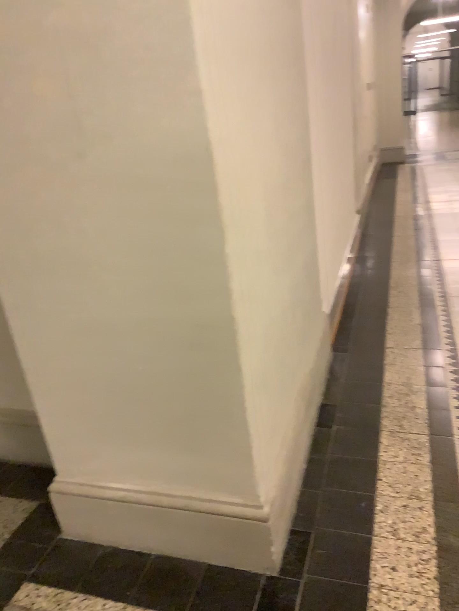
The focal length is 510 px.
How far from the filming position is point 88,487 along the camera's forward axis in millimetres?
1783

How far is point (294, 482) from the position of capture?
2.02 m

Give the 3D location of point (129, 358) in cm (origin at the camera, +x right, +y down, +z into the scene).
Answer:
(-30, 18, 152)

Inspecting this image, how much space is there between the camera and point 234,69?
155 centimetres

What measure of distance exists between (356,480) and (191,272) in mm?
1167

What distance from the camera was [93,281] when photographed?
1.45 m

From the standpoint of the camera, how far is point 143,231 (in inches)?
52.6

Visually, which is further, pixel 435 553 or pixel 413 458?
pixel 413 458

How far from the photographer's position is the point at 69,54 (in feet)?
3.95

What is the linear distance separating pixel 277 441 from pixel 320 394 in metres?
0.69

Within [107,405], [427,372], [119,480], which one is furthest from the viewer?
[427,372]

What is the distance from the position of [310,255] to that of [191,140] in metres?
1.88

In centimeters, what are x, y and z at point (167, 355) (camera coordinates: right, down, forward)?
(-18, 16, 147)

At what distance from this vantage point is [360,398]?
2.48 meters

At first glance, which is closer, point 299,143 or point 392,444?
point 392,444

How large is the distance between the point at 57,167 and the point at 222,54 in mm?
559

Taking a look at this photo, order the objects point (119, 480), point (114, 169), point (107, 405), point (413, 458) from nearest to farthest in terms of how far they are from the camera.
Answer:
point (114, 169) < point (107, 405) < point (119, 480) < point (413, 458)

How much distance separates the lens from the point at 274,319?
2025 millimetres

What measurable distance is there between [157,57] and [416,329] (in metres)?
2.48

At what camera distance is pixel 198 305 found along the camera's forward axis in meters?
1.38

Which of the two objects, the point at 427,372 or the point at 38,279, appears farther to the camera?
the point at 427,372

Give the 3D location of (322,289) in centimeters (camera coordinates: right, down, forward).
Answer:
(68, -7, 365)

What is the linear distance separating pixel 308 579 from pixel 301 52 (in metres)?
2.66
